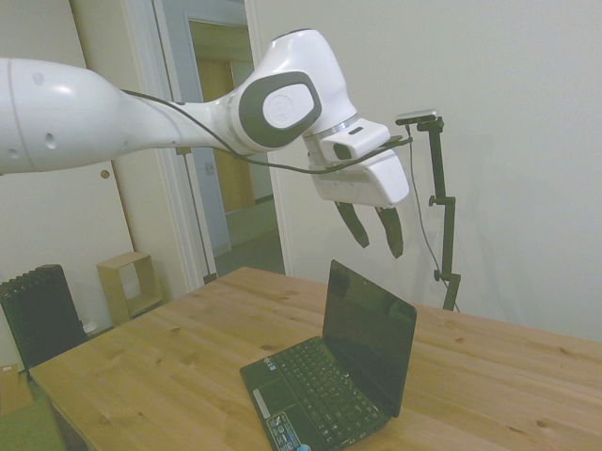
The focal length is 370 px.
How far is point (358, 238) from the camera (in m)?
0.64
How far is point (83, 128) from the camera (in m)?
0.36
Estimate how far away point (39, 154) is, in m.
0.36
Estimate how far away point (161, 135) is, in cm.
49.9
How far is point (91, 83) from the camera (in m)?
0.37
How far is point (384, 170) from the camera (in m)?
0.48
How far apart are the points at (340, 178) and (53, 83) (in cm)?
37.2
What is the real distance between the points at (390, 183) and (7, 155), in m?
0.41
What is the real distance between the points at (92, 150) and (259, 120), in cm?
18.2
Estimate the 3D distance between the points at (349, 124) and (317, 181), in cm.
14.9
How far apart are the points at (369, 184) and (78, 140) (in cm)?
34.6
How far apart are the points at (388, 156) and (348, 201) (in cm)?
15.3
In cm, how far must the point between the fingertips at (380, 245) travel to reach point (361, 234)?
4.3
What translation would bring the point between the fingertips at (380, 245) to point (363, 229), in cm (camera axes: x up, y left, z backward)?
2.6, 2.3, -3.0
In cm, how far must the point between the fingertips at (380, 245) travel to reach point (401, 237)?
5.5
